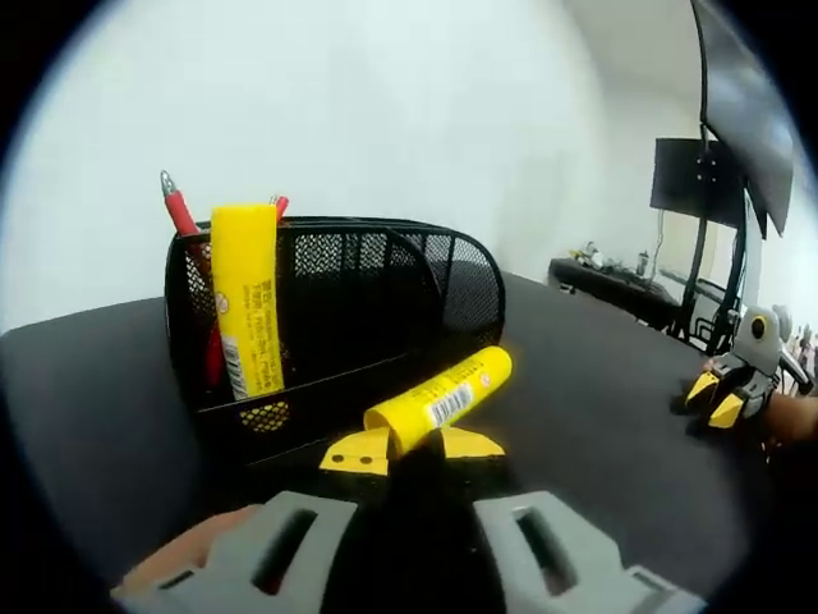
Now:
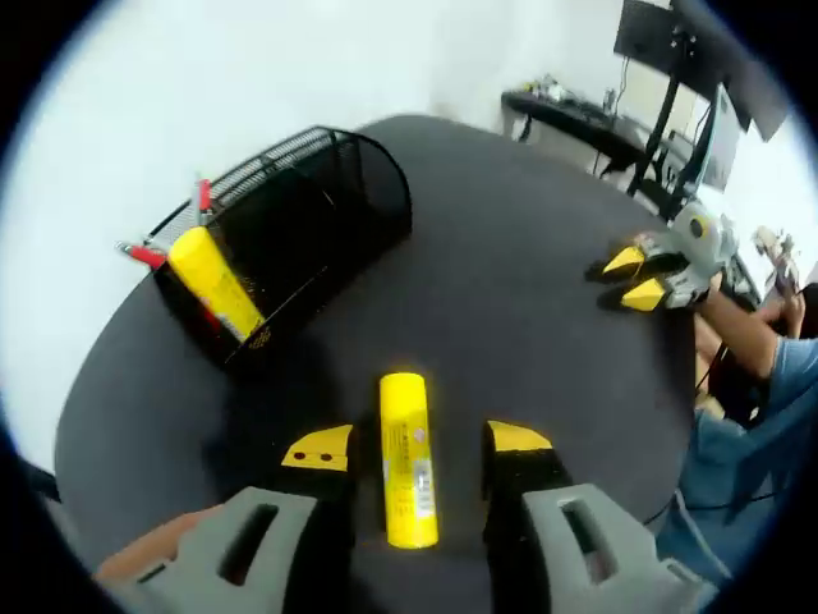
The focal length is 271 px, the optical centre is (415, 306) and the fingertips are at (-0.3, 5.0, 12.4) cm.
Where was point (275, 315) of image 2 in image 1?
[306, 388]
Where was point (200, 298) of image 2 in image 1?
[218, 294]
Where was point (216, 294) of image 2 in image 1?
[243, 301]
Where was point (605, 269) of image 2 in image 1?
[687, 397]
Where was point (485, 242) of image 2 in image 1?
[568, 373]
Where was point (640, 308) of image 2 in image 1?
[723, 426]
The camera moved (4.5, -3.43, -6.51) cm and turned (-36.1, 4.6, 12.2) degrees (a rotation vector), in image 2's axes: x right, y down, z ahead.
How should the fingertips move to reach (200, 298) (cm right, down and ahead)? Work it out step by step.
Same point in image 1: (218, 294)
Lens distortion: noticeable, but triangulation still works here
Without the rotation = (218, 294) rotated by (36.1, -4.6, -12.2) degrees = (115, 148)
Parallax in y = 148 - 298 = -150 px
Pixels from centre = 148 - 306 = -158 px
Depth = (focal length · move down - pixels from centre · move ahead) / parallax = (271 · (-3.43) - (-158) · (-6.51)) / (-150) = (-929.53 - 1028.58) / (-150) = -1958.11 / (-150) = 13.1 cm
Right of the camera ≈ -13.6 cm
Down from the camera ≈ -0.5 cm
From the fingertips = (right, down, depth) - fingertips = (-13.6, -0.5, 13.1) - (-0.3, 5.0, 12.4) = (-13.3, -5.5, 0.7) cm
Between the fingers? no
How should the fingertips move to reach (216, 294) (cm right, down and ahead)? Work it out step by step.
Same point in image 1: (243, 301)
Lens distortion: noticeable, but triangulation still works here
Without the rotation = (243, 301) rotated by (36.1, -4.6, -12.2) degrees = (153, 152)
Parallax in y = 152 - 294 = -142 px
Pixels from centre = 152 - 306 = -154 px
Depth = (focal length · move down - pixels from centre · move ahead) / parallax = (271 · (-3.43) - (-154) · (-6.51)) / (-142) = (-929.53 - 1002.54) / (-142) = -1932.07 / (-142) = 13.6 cm
Right of the camera ≈ -12.5 cm
Down from the camera ≈ -0.7 cm
From the fingertips = (right, down, depth) - fingertips = (-12.5, -0.7, 13.6) - (-0.3, 5.0, 12.4) = (-12.2, -5.7, 1.2) cm
Between the fingers? no
